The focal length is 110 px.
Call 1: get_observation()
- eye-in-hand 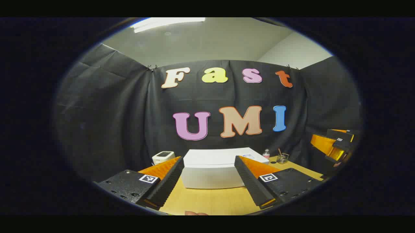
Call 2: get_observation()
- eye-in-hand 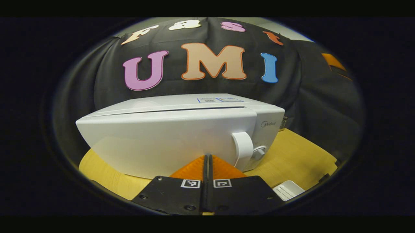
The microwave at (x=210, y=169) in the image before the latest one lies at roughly 42.5 centimeters from the camera.
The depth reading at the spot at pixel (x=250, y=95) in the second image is 60.0 centimeters.
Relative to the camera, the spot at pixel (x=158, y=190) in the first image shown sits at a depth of 6.0 centimeters.
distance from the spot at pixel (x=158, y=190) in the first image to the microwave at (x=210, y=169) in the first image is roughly 42.1 centimeters
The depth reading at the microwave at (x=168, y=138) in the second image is 12.7 centimeters.
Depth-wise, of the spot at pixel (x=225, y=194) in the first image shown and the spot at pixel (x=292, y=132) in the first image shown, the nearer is the spot at pixel (x=225, y=194) in the first image shown.
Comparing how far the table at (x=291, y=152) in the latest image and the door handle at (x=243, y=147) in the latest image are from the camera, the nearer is the door handle.
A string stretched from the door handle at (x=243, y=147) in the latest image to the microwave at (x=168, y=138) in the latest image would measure 10.1 centimeters.
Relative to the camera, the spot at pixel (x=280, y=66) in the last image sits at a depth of 50.0 centimeters.
